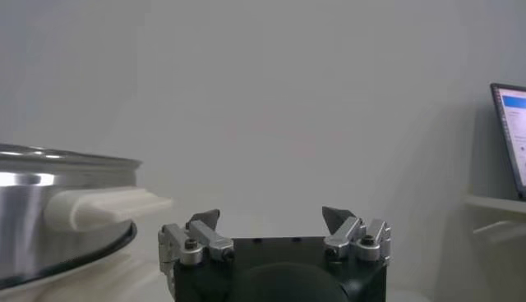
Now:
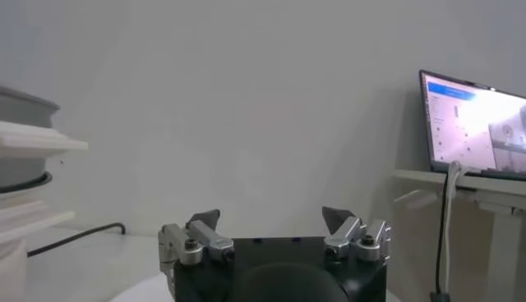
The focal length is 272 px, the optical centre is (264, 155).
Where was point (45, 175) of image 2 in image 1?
[131, 227]
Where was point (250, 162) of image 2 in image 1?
[307, 192]
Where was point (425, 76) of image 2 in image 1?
[498, 90]
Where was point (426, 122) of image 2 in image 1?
[505, 142]
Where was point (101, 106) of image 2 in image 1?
[165, 144]
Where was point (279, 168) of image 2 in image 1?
[338, 198]
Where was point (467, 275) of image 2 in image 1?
out of view
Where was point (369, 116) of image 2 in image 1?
[434, 138]
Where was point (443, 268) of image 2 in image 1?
out of view
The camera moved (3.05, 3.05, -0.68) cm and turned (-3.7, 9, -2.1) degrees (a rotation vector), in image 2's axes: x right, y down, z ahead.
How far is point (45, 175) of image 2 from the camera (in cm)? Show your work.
Same point in image 1: (131, 227)
Lens distortion: small
Corrected for the turn = (131, 227) rotated by (3.7, -9, 2.1) degrees = (73, 208)
Parallax in y = 208 - 175 = 33 px
Pixels from centre = 208 - 155 = 53 px
Depth = (focal length * move down - pixels from centre * move ahead) / parallax = (272 * 3.05 - 53 * (-0.68)) / 33 = (829.6 - (-36.04)) / 33 = 865.64 / 33 = 26.2 cm
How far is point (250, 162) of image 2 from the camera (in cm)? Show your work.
Same point in image 1: (307, 192)
Lens distortion: small
Corrected for the turn = (307, 192) rotated by (3.7, -9, 2.1) degrees = (263, 175)
Parallax in x = 263 - 250 = 13 px
Pixels from centre = 263 - 264 = -1 px
Depth = (focal length * move right - pixels from centre * move ahead) / parallax = (272 * 3.05 - (-1) * (-0.68)) / 13 = (829.6 - 0.68) / 13 = 828.92 / 13 = 63.8 cm
